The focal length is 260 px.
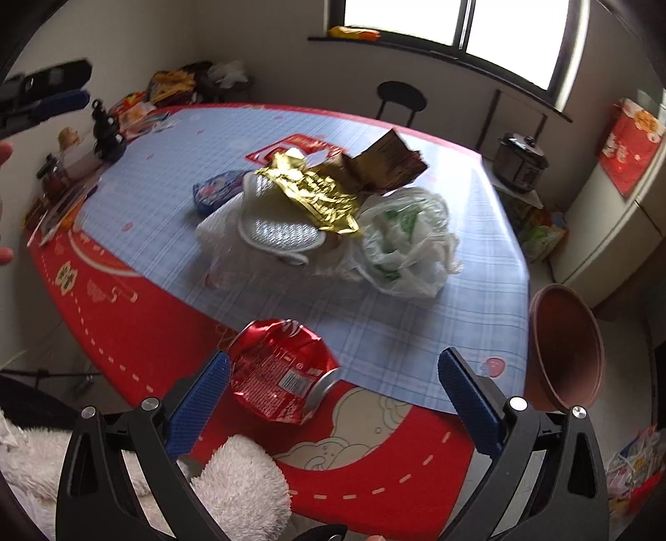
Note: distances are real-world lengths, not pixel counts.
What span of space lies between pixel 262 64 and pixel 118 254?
1407 mm

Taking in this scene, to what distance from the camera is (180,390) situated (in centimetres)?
7.6

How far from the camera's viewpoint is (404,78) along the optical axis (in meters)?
1.02

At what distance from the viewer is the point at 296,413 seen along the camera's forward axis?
0.20 meters

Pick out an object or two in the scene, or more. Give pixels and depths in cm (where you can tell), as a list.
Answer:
- table (416, 316): 29.4 cm
- brown bin (566, 346)
- crushed red can (279, 375): 22.1 cm

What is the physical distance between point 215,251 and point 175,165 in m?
0.38

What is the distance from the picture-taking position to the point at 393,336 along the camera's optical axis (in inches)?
11.02

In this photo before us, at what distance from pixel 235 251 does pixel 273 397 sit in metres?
0.15

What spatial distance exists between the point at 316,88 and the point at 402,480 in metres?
1.63

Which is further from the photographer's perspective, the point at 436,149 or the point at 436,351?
the point at 436,149

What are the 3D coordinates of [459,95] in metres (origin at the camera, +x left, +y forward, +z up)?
(-0.698, 1.005, 0.988)

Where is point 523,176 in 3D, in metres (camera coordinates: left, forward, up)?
(-0.927, 0.910, 0.486)

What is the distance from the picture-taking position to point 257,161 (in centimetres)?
38.3

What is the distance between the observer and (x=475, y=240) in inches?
14.17

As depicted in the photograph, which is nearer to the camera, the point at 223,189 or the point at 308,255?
the point at 308,255

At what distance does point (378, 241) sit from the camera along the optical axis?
30.0 cm

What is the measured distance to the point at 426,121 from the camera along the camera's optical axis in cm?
121.1

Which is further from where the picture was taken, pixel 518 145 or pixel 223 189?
pixel 518 145
